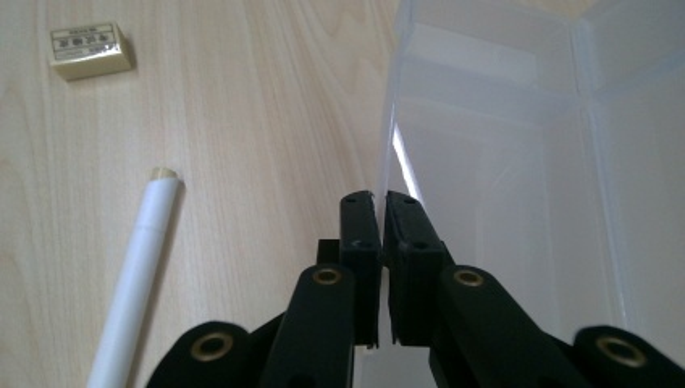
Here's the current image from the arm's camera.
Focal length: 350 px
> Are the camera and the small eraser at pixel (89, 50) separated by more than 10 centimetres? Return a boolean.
true
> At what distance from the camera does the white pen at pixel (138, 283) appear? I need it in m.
0.141 metres
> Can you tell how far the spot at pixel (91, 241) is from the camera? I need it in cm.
15.2 centimetres
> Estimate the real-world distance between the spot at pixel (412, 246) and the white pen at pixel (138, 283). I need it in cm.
12.0 centimetres
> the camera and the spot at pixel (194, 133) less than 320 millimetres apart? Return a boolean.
true
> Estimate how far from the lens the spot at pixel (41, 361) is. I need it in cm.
13.5 centimetres
